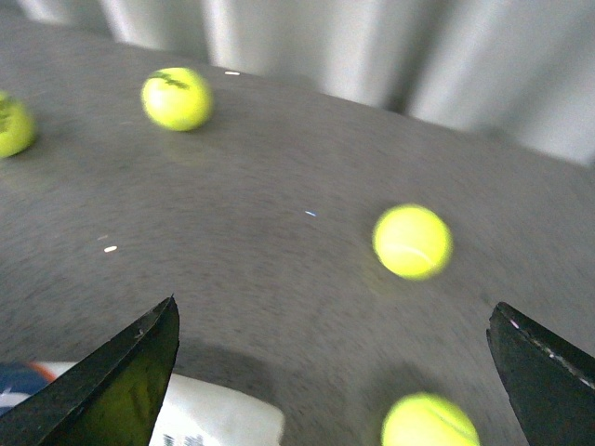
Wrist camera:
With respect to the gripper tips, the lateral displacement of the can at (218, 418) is 6.0 centimeters to the left.
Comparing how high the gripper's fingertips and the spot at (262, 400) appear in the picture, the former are higher.
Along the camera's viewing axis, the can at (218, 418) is 24.1 centimeters out.
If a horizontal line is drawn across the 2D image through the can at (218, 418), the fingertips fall above it.
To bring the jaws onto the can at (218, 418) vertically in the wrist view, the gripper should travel 15.9 centimeters down.
